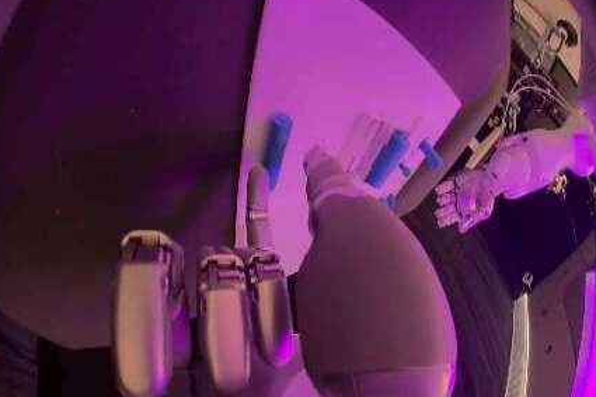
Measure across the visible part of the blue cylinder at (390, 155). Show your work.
Actual size ≈ 6.2 cm
Opposite edges: (371, 185), (405, 133)
Apparent size = √((405 − 371)² + (185 − 133)²) = 62 px
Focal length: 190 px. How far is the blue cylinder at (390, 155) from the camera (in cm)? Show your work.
Distance from the camera = focal length × actual size / apparent size = 190 × 6.2 / 62 = 19.0 cm
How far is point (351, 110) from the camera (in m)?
0.15
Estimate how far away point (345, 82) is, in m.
0.13
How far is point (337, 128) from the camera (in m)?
0.16
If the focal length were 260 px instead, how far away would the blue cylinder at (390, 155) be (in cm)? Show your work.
Distance from the camera = focal length × actual size / apparent size = 260 × 6.2 / 62 = 26.0 cm
